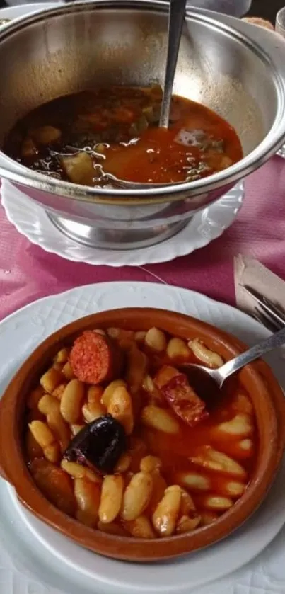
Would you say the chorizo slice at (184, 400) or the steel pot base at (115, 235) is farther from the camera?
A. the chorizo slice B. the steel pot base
B. the steel pot base
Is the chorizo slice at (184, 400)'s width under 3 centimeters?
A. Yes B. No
A. Yes
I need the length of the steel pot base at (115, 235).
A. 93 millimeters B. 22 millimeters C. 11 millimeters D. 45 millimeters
A. 93 millimeters
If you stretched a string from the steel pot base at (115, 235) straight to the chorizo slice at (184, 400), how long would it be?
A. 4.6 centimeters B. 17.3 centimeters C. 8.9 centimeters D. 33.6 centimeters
B. 17.3 centimeters
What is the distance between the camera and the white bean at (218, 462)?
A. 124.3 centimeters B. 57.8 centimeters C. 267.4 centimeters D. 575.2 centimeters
B. 57.8 centimeters
